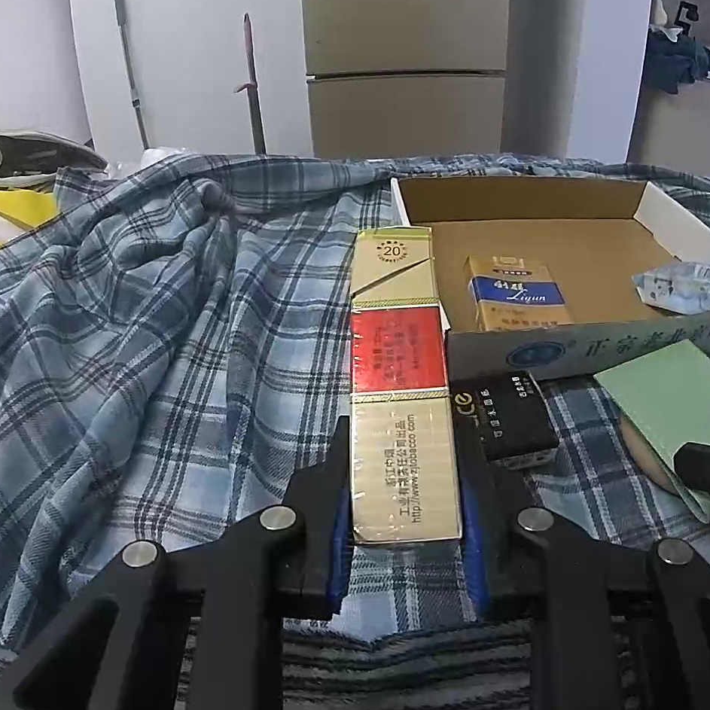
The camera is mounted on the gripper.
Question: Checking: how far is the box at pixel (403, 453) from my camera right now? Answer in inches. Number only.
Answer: 3.7

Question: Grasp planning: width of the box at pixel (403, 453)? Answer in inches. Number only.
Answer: 0.9

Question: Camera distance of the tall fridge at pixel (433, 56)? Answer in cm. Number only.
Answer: 105.2

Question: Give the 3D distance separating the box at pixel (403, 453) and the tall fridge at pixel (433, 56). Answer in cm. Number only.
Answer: 117.7

